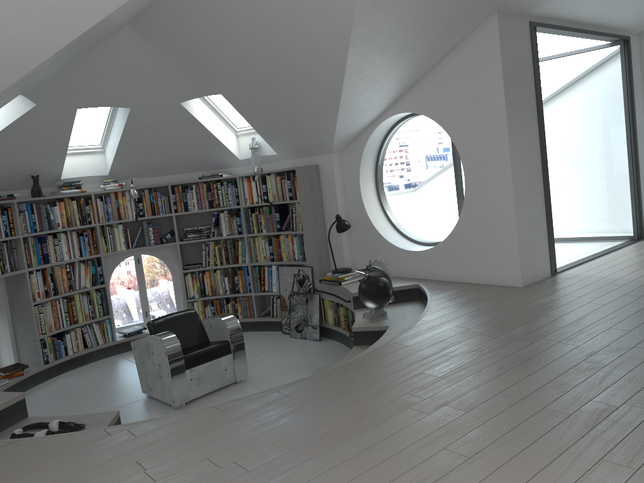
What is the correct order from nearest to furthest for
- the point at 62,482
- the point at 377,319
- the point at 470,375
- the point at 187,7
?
the point at 62,482, the point at 470,375, the point at 187,7, the point at 377,319

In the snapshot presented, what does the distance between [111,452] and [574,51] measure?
6.60 metres

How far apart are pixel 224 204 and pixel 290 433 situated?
16.0ft

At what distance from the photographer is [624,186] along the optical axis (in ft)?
84.8

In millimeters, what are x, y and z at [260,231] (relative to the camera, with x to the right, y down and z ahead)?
(-796, 90, 7162)

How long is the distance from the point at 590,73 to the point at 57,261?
26135 mm

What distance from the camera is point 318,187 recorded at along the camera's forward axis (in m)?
6.80

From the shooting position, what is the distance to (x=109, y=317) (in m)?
6.93

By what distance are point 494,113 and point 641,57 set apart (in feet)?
10.1

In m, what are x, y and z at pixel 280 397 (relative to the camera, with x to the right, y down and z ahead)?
(-0.24, 0.98, 3.15)

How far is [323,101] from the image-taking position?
18.0 feet

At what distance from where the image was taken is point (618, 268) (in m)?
5.35

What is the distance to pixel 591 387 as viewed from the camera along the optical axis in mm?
2800

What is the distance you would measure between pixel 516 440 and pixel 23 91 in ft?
15.3

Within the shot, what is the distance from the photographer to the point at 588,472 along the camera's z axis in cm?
207

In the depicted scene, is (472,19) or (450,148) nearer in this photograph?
(472,19)

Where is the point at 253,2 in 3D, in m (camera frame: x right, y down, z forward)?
(-0.54, -1.73, 4.35)

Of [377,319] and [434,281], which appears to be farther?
[434,281]

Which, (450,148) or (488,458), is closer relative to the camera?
(488,458)

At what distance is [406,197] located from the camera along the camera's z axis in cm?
2569

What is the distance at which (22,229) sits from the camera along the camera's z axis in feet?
20.4

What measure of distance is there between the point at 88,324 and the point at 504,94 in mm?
5397

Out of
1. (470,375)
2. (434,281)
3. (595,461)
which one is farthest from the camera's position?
(434,281)
